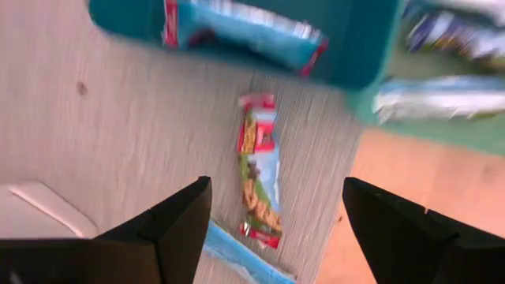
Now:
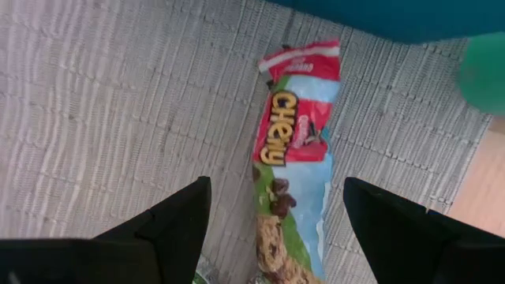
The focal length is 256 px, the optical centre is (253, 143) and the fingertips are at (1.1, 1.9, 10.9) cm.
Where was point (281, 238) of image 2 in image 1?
[254, 191]
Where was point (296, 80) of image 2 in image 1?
[255, 111]
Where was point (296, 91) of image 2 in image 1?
[256, 116]
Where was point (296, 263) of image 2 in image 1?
[263, 202]
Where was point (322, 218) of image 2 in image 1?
[276, 181]
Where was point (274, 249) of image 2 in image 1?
[251, 198]
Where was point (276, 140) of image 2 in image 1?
[248, 140]
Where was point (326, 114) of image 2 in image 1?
[272, 127]
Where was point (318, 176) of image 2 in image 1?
[272, 158]
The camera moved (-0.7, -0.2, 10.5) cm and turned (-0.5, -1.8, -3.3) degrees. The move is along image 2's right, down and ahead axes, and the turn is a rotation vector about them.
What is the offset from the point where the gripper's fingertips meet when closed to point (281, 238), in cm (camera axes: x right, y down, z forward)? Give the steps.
In image 1: (254, 191)
Lens distortion: small
Without the rotation = (254, 191) rotated by (0.5, 1.8, 3.3) degrees = (259, 189)
Shift in y = 189 − 238 = -49 px
Pixels from centre = 189 − 143 = 46 px
Depth = (focal length × move down − pixels from centre × move ahead) / shift = (256 × (-0.2) − 46 × 10.5) / (-49) = (-51.2 − 483) / (-49) = -534.2 / (-49) = 10.9 cm
Right of the camera = (x − centre x) × depth / focal length = (281 − 253) × 10.9 / 256 = 1.2 cm
Down from the camera = (y − centre y) × depth / focal length = (238 − 143) × 10.9 / 256 = 4.0 cm
Offset = (right, down, depth) − fingertips = (1.2, 4.0, 10.9) − (1.1, 1.9, 10.9) = (0.1, 2.1, 0.0) cm
Between the fingers? no
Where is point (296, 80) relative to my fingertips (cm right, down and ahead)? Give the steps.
In image 1: (255, 111)
Lens distortion: small
Without the rotation = (255, 111) rotated by (0.5, 1.8, 3.3) degrees = (265, 109)
Shift in x = 265 − 296 = -31 px
Pixels from centre = 265 − 253 = 12 px
Depth = (focal length × move right − pixels from centre × move ahead) / shift = (256 × (-0.7) − 12 × 10.5) / (-31) = (-179.2 − 126) / (-31) = -305.2 / (-31) = 9.8 cm
Right of the camera = (x − centre x) × depth / focal length = (296 − 253) × 9.8 / 256 = 1.6 cm
Down from the camera = (y − centre y) × depth / focal length = (80 − 143) × 9.8 / 256 = -2.4 cm
Offset = (right, down, depth) − fingertips = (1.6, -2.4, 9.8) − (1.1, 1.9, 10.9) = (0.5, -4.3, -1.1) cm
Between the fingers? no
